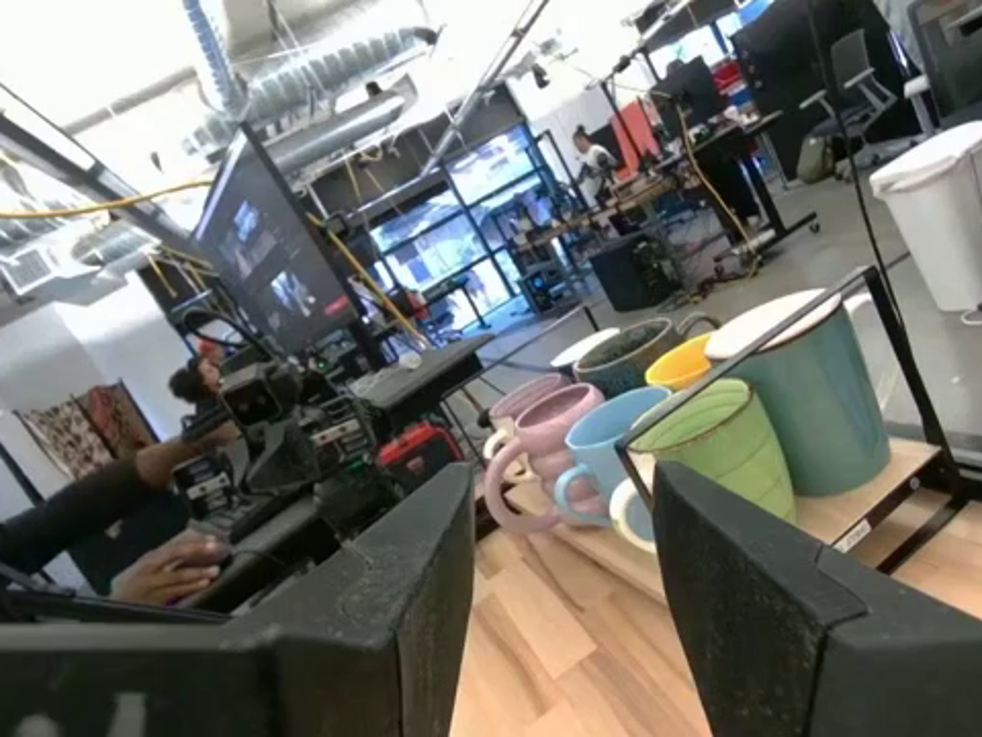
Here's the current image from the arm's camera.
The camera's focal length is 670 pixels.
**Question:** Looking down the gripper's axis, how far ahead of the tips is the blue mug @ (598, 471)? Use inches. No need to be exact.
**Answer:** 13 in

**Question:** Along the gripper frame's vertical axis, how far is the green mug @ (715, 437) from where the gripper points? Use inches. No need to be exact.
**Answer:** 4 in down

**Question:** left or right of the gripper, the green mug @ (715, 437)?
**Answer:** Right

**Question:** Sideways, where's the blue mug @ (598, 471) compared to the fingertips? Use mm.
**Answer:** 55 mm right

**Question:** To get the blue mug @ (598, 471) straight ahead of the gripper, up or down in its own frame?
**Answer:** Down

